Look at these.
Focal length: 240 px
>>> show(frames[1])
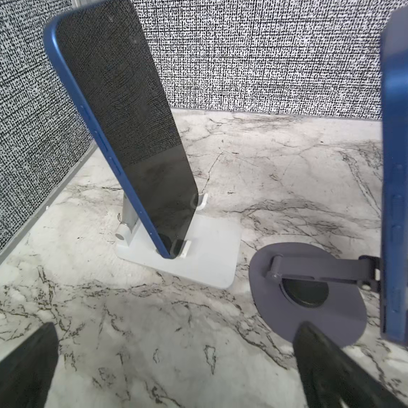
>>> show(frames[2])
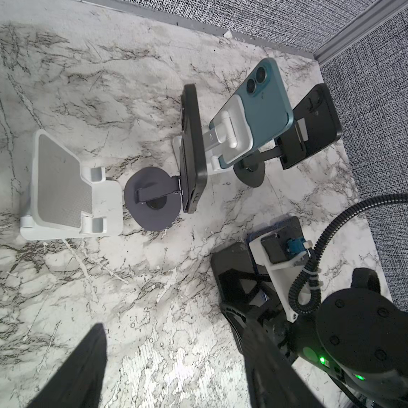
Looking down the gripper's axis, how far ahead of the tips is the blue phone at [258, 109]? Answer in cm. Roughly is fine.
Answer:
Approx. 21 cm
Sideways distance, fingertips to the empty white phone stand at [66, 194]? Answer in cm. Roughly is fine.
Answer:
Left by 9 cm
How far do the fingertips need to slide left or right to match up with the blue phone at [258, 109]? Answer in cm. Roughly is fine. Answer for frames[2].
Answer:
Right by 10 cm
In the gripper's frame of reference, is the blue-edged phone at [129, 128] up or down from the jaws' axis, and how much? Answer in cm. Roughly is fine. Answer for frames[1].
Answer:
Up by 6 cm
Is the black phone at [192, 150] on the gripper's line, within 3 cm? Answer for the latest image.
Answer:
No
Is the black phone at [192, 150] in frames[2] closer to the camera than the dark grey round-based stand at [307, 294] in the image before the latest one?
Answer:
Yes
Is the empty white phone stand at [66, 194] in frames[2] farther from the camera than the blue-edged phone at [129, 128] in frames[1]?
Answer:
Yes
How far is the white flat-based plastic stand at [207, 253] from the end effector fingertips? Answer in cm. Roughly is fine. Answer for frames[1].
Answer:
Approx. 12 cm
